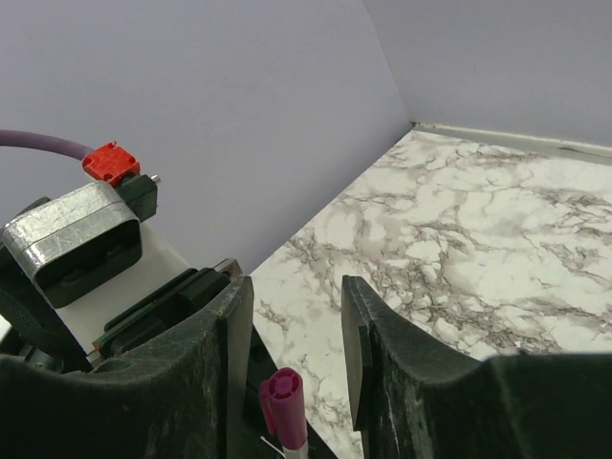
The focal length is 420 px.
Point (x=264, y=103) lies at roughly 29.3 in from the camera.
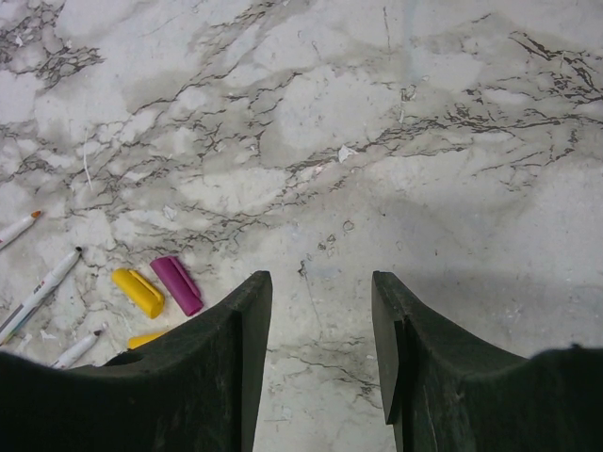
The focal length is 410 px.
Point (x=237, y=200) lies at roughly 9.5 in from the camera.
